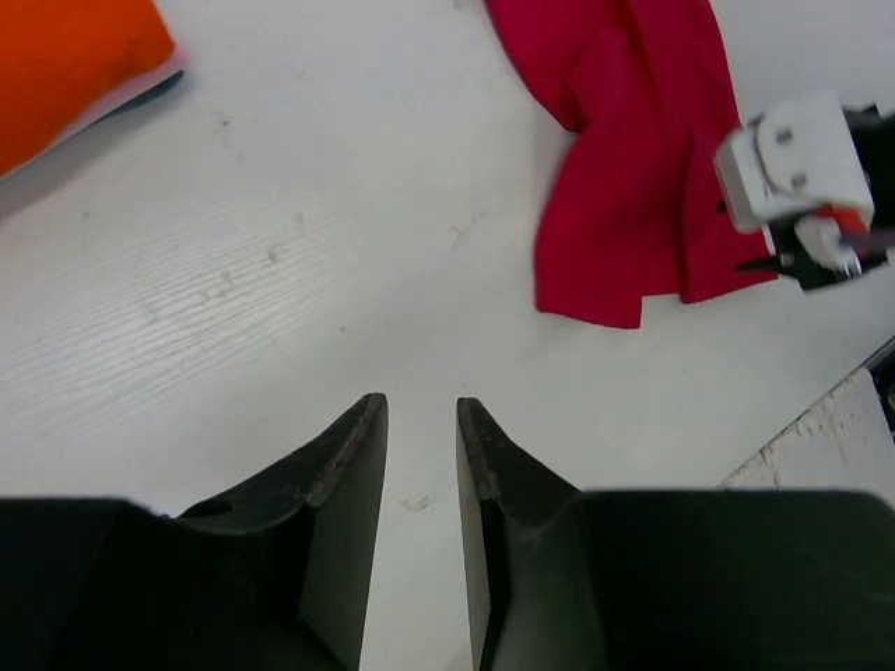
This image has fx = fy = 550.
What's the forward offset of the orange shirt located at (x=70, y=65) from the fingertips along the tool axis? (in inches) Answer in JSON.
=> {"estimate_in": 6.6}
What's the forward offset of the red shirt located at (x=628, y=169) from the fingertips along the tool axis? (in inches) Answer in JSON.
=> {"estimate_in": 11.6}
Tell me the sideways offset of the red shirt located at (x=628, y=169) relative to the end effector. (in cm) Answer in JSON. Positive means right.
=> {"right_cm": 15.0}
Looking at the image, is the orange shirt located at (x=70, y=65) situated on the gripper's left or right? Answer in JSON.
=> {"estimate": "left"}
